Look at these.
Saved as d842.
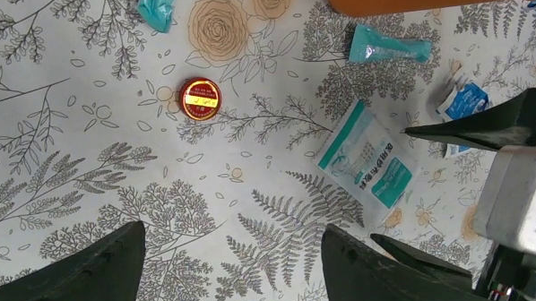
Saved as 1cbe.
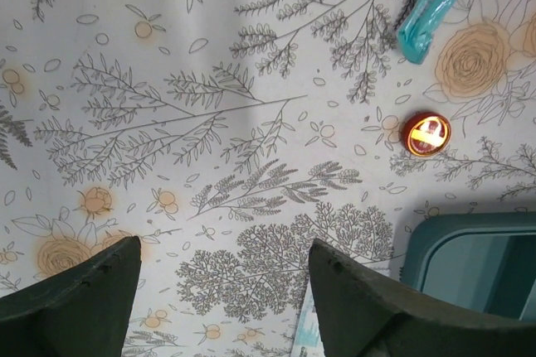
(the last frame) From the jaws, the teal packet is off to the right as seen in the photo.
